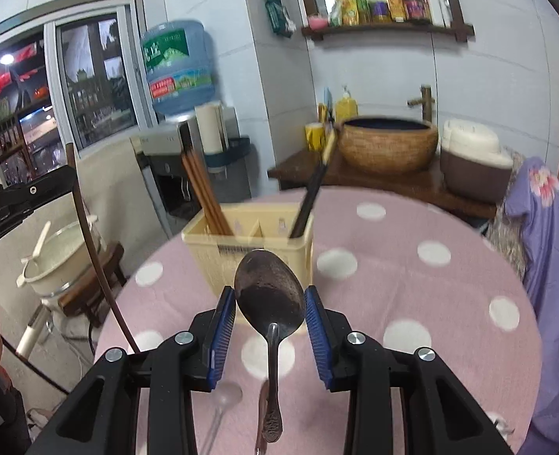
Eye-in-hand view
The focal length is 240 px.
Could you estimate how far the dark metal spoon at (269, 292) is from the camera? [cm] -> Estimated at 12cm.
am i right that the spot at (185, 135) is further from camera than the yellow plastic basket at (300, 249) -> Yes
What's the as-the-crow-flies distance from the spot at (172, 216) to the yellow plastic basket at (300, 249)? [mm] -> Just about 952mm.
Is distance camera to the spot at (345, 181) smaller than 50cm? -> No
